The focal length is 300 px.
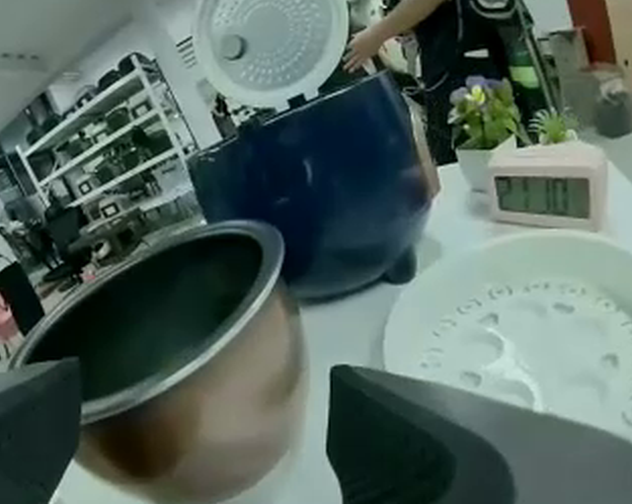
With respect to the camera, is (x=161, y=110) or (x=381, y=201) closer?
(x=381, y=201)

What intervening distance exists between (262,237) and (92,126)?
384.3 centimetres

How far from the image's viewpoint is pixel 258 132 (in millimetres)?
256

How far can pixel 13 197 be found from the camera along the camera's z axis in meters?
3.345

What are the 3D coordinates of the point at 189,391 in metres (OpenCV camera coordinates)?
(-0.056, 0.069, 0.133)

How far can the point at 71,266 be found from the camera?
256.5 centimetres

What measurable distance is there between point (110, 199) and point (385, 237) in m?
3.599

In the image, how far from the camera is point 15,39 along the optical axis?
158.5cm

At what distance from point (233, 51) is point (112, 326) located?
0.466 m

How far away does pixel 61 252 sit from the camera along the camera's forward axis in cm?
255.8

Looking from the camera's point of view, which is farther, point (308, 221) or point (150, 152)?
point (150, 152)

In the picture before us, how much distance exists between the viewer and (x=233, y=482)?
0.579 ft

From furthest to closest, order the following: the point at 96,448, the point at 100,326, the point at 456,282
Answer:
the point at 456,282
the point at 100,326
the point at 96,448

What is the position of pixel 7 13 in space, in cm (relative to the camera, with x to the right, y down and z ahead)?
(-241.5, -206.1, 121.9)

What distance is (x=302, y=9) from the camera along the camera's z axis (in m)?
0.409

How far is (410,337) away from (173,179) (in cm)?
303.7

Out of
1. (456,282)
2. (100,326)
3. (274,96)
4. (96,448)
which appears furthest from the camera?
(274,96)

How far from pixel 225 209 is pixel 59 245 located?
347.6 cm

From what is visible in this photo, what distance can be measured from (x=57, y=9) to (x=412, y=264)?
3618 mm

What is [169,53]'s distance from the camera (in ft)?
8.276

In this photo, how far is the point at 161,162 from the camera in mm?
2686

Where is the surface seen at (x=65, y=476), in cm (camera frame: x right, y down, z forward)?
(-21.6, 23.3, 19.8)

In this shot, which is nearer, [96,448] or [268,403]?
[96,448]
